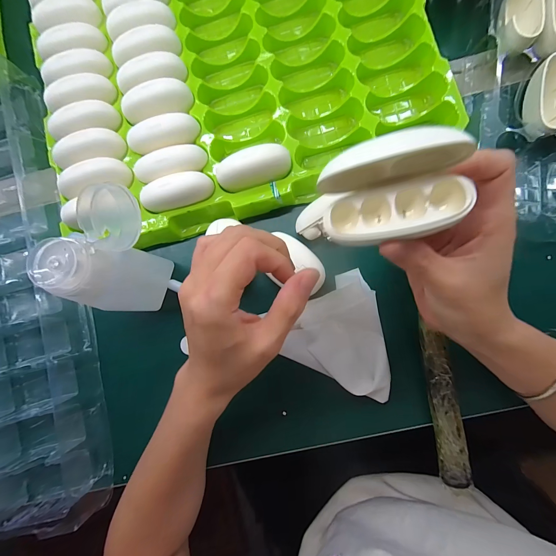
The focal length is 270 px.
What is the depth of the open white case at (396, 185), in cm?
13.8
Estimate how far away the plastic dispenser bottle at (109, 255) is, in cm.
21.2
